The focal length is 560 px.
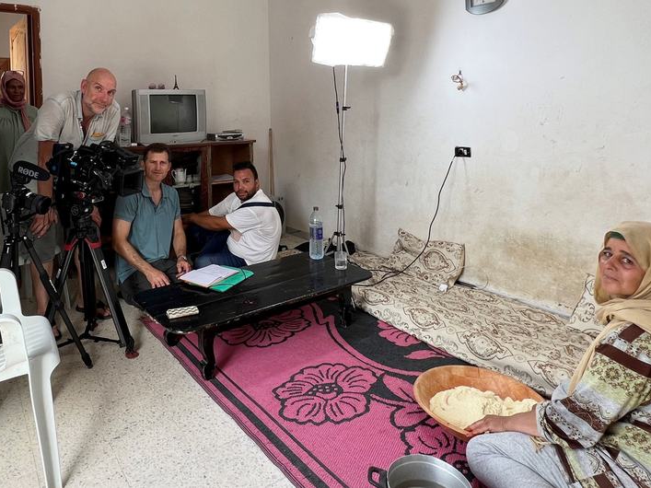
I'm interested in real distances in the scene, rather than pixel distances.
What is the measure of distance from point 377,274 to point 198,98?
211 cm

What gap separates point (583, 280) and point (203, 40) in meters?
3.58

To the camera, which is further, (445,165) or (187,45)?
(187,45)

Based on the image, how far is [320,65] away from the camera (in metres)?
4.58

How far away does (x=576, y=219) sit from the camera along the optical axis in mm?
3087

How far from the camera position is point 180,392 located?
2388 millimetres

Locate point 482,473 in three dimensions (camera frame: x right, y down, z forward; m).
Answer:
(0.46, 0.68, 1.68)

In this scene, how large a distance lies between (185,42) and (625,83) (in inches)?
134

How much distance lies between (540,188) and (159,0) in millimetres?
3336

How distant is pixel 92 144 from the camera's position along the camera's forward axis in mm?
2680

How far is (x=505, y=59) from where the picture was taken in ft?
10.9

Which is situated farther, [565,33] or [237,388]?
[565,33]

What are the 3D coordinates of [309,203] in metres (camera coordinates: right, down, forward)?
(-0.15, -0.36, 4.98)

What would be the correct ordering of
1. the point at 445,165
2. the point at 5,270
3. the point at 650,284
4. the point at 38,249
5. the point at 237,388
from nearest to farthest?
the point at 650,284 → the point at 5,270 → the point at 237,388 → the point at 38,249 → the point at 445,165

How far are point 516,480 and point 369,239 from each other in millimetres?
2958

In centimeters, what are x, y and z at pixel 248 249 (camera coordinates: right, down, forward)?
(-46, 4, 328)

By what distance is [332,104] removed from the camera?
4545mm

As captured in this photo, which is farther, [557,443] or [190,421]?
[190,421]

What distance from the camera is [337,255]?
3.09 m

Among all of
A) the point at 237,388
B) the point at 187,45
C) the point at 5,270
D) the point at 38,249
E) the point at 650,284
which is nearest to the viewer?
the point at 650,284

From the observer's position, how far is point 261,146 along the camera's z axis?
5.33 meters

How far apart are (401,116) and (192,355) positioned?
226cm

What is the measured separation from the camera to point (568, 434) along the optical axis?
147 cm
